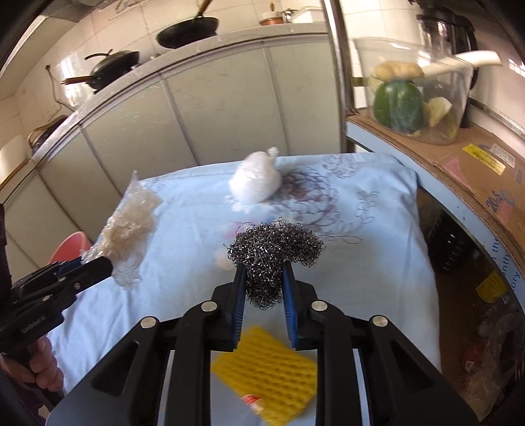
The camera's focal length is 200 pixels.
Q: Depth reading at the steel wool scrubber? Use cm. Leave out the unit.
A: 11.8
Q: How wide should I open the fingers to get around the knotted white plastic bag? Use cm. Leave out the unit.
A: 6.7
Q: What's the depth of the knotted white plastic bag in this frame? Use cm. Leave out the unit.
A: 23.2
